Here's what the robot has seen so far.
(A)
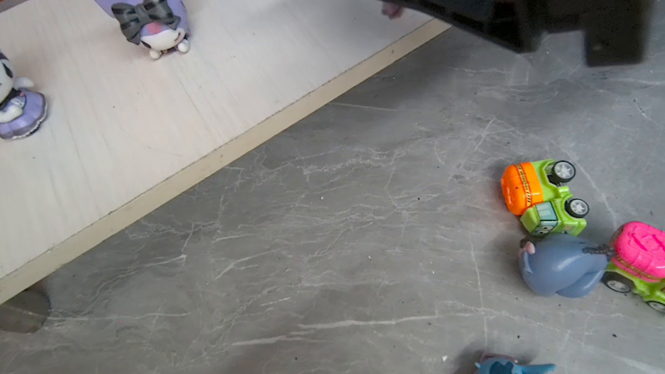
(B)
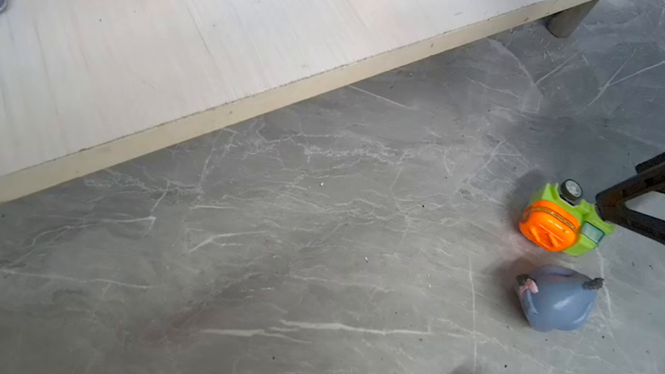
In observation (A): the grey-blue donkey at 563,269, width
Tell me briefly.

The estimated width of the grey-blue donkey at 563,269 is 3.2 cm.

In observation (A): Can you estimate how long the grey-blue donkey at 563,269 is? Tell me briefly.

Taking its longest dimension, the grey-blue donkey at 563,269 measures about 4.7 cm.

